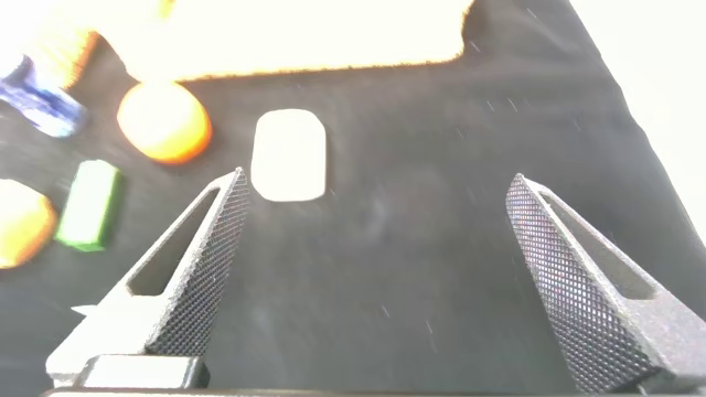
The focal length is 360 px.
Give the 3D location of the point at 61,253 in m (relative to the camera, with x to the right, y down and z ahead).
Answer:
(-0.265, 0.047, 0.325)

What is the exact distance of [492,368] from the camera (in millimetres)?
236

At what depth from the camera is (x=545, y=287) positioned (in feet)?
0.35

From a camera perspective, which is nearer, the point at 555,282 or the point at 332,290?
the point at 555,282

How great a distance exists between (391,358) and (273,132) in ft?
0.78

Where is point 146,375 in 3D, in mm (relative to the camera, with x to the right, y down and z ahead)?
(-37, 31, 64)

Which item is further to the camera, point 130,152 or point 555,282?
point 130,152

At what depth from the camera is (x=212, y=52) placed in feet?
1.29

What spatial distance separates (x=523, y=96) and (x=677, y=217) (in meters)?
0.17

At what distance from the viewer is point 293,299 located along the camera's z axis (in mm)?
277

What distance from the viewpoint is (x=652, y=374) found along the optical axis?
0.07m

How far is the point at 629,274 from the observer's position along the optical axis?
0.09 meters

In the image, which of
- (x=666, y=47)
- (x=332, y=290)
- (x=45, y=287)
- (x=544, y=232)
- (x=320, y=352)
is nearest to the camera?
(x=544, y=232)

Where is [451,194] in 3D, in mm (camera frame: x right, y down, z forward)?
(87, -7, 307)

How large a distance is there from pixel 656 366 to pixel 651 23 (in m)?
0.49

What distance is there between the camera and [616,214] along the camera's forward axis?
0.28 metres

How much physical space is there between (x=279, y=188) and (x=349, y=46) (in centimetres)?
17.8

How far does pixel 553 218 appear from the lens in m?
0.10

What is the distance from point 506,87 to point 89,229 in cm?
42.2

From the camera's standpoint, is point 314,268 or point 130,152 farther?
point 130,152

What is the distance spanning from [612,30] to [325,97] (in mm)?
329

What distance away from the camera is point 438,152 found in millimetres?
334

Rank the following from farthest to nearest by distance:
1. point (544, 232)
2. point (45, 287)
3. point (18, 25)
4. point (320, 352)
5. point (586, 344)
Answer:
point (18, 25)
point (45, 287)
point (320, 352)
point (544, 232)
point (586, 344)
